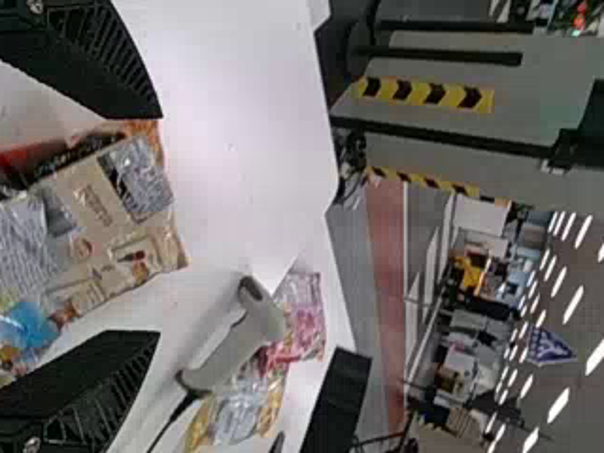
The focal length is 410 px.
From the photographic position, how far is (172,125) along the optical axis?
394 millimetres

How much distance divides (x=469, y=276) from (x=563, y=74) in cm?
775.2

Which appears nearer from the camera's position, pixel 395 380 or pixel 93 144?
pixel 93 144

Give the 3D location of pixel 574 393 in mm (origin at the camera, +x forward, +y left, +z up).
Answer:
(6370, -4306, -2643)

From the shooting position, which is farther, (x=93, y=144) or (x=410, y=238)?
(x=410, y=238)

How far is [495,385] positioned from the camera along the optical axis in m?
9.249

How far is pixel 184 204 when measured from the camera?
0.434m

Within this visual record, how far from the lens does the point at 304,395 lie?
1.050 m

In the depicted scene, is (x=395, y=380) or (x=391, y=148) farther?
(x=395, y=380)

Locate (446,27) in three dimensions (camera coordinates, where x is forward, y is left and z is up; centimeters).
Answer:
(237.7, -84.9, 117.2)

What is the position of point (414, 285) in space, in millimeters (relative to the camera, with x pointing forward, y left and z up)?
(6030, -1658, -879)

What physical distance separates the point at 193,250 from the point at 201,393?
0.583 feet

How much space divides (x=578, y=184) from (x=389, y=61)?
1.300 meters

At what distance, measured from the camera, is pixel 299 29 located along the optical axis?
527 millimetres

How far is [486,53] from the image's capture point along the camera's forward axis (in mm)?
1979

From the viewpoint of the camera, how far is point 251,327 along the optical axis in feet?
1.698

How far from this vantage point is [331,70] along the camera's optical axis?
2.198m

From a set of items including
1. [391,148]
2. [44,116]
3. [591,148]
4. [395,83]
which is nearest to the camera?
[44,116]

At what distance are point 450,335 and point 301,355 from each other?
10014 millimetres

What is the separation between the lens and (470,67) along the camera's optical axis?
2.395m

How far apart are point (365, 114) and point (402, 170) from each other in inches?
18.39

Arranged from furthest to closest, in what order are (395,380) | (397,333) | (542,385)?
(542,385)
(395,380)
(397,333)

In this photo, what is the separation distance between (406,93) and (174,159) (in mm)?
2171
